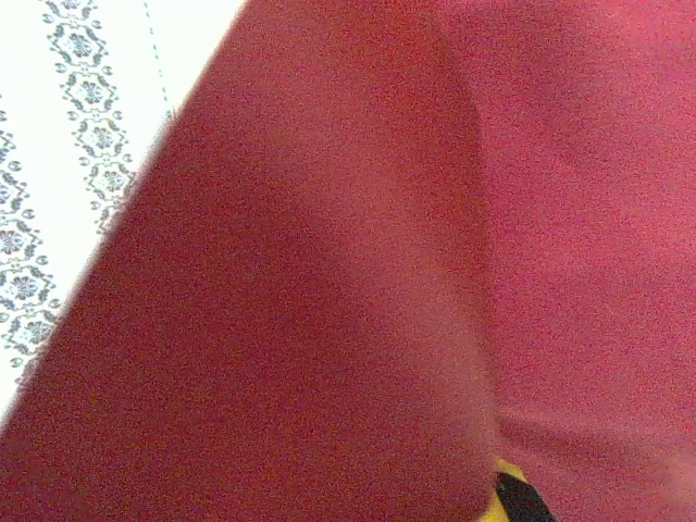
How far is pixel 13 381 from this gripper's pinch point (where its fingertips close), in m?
0.623

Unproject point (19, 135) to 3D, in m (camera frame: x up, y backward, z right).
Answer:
(0.163, -0.529, -0.412)

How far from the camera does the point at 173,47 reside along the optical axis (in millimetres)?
521

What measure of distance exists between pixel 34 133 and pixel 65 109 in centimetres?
5.1

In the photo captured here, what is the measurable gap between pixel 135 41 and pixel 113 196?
8.96 inches

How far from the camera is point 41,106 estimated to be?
1.784 ft

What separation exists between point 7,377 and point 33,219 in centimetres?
20.3

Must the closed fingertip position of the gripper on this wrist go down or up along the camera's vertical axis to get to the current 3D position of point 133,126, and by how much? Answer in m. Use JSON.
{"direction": "up", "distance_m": 0.238}

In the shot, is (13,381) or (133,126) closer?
(13,381)

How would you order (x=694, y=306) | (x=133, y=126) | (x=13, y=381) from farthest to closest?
(x=133, y=126) > (x=13, y=381) > (x=694, y=306)

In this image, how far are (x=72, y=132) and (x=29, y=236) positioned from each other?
149 millimetres

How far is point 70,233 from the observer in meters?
0.572

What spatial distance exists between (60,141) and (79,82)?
87mm

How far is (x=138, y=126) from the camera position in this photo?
62.3 cm

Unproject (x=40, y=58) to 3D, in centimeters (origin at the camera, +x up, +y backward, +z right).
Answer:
(26.5, -54.0, -39.2)

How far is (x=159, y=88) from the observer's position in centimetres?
63.6

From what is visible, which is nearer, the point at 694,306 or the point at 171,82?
the point at 694,306

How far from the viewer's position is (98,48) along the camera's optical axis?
22.93 inches

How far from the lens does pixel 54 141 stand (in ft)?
1.820

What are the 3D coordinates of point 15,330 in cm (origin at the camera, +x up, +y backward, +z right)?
(-8.2, -53.6, -42.1)

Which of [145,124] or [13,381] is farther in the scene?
[145,124]

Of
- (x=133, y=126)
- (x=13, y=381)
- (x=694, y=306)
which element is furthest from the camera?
(x=133, y=126)

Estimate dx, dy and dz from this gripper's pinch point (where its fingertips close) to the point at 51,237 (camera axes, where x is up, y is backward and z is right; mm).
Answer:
(72, -464, -391)

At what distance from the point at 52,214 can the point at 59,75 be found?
18.3cm

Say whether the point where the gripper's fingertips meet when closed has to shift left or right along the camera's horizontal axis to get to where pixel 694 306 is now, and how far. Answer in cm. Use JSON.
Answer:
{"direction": "right", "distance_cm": 16.6}

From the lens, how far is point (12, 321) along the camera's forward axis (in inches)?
20.99

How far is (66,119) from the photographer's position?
0.563 meters
